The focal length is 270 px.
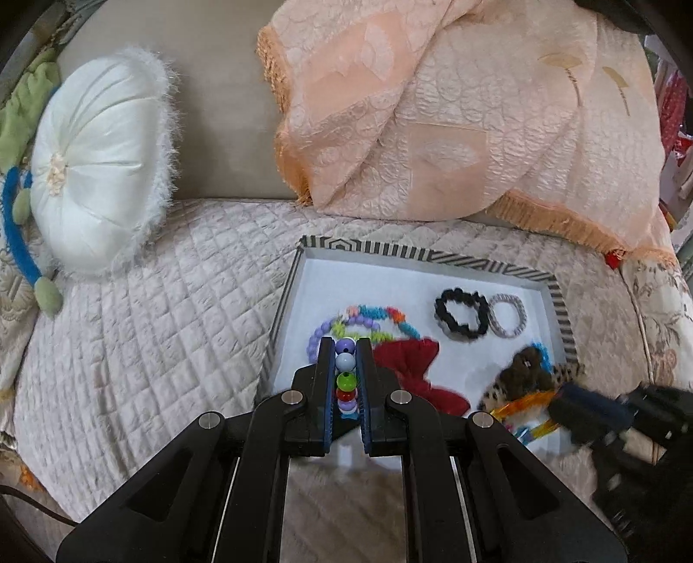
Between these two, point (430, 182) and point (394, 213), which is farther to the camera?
point (394, 213)

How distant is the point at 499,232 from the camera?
0.358 meters

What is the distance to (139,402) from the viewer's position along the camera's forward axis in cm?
21.0

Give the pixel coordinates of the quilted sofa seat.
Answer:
(151,346)

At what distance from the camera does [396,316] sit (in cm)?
26.8

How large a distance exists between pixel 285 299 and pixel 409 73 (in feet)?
0.947

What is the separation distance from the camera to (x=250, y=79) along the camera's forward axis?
270 millimetres

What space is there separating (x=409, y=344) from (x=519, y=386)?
0.125m

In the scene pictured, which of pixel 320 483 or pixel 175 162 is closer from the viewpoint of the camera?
pixel 320 483

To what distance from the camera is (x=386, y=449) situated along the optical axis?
6.5cm

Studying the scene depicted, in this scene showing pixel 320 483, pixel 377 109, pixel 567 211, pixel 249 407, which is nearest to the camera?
pixel 320 483

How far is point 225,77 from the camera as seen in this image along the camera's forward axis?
265 mm

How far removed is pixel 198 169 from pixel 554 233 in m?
0.618

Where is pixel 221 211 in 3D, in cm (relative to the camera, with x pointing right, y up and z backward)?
(-19.8, 11.8, -39.1)

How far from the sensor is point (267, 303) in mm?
286

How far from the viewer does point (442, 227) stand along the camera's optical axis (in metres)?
0.362

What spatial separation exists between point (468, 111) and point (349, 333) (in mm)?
292

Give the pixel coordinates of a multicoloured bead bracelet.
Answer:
[344, 368]

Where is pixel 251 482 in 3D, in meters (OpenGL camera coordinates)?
(-0.021, -0.046, -0.046)
